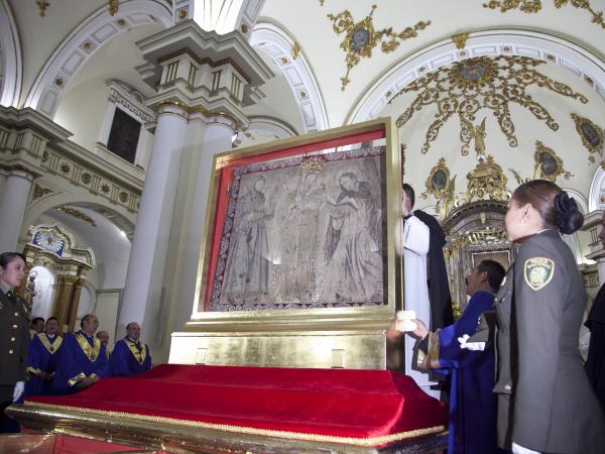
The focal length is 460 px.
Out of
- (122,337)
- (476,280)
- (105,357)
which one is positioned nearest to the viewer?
(476,280)

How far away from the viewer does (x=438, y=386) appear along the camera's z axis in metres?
2.54

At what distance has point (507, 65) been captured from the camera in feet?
38.9

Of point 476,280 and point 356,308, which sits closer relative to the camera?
point 356,308

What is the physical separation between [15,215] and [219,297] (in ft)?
25.8

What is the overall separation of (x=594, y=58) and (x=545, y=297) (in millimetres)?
8458

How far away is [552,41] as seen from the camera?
8453 mm

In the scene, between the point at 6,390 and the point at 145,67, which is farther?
the point at 145,67

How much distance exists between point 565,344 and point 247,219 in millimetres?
1756

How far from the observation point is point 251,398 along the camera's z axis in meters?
1.79

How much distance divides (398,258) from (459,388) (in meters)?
0.64

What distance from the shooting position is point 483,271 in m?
2.61

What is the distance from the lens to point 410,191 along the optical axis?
2783 millimetres

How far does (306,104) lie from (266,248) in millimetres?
6767

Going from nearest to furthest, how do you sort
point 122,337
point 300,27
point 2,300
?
point 2,300, point 122,337, point 300,27

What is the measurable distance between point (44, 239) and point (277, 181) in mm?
12939

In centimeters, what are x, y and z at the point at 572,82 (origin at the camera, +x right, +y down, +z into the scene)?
(667, -358, 1148)

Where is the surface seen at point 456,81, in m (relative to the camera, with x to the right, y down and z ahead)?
(4.15, -3.94, 12.55)

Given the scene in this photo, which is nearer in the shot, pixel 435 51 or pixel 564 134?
pixel 435 51

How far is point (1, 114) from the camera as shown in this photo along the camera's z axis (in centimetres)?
922

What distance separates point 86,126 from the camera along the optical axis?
12.0m

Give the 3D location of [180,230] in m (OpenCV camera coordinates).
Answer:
(-1.26, 0.04, 4.83)

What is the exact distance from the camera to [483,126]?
1406cm
